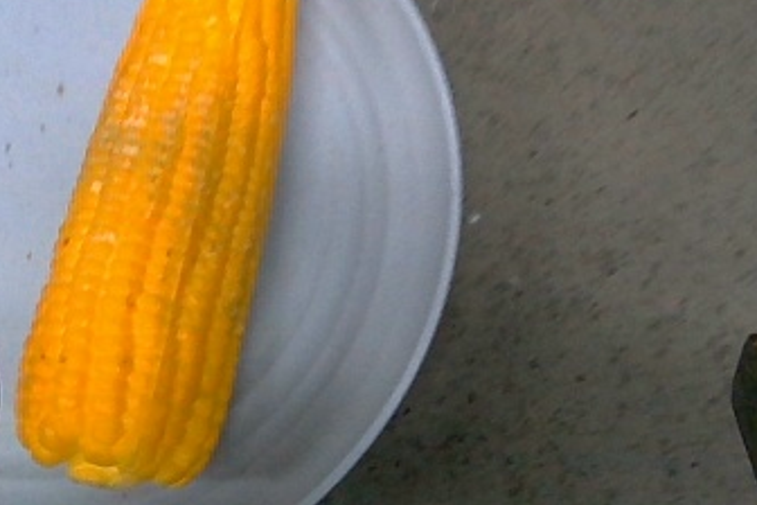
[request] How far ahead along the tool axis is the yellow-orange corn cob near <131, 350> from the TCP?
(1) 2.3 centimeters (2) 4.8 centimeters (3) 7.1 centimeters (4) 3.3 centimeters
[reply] 3
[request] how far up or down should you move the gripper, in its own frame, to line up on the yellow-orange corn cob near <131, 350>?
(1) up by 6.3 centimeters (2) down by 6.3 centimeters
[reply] 2
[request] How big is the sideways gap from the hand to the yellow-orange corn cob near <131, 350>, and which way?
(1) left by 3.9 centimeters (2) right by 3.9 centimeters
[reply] 1
